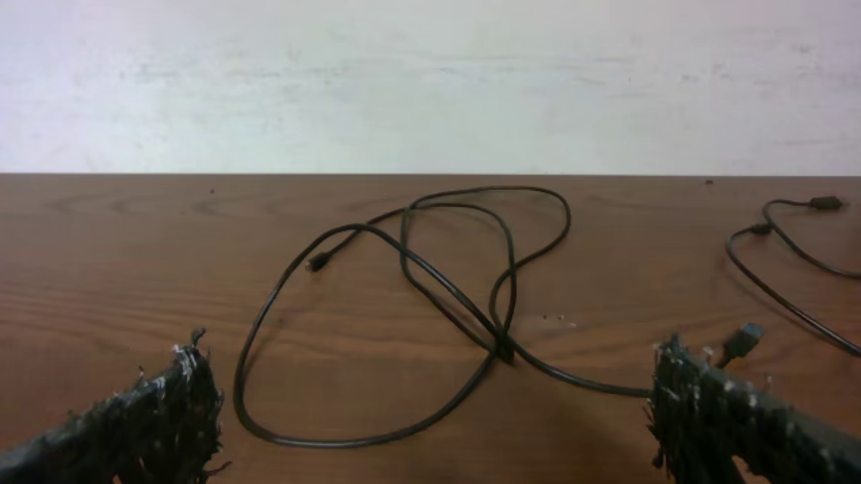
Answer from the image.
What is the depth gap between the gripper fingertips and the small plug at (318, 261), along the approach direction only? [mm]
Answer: 303 mm.
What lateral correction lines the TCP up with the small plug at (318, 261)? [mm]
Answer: 107 mm left.
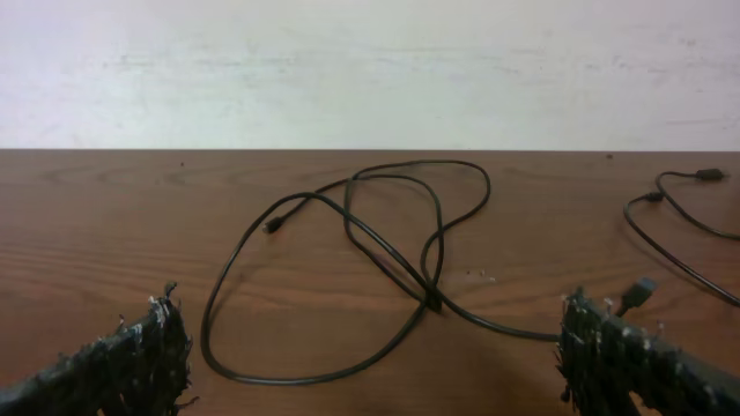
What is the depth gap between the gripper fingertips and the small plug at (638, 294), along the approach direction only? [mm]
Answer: 181 mm.
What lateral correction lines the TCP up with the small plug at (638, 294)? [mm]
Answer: 226 mm right.
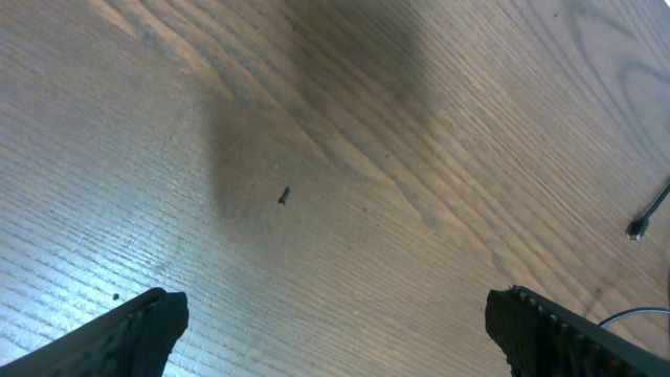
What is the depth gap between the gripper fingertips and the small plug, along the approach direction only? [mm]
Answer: 231 mm.
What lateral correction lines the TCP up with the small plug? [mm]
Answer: 317 mm right.
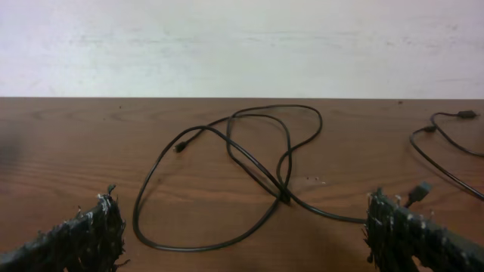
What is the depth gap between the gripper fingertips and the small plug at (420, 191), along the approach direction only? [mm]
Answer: 180 mm.
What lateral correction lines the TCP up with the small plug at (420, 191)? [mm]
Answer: 228 mm right.
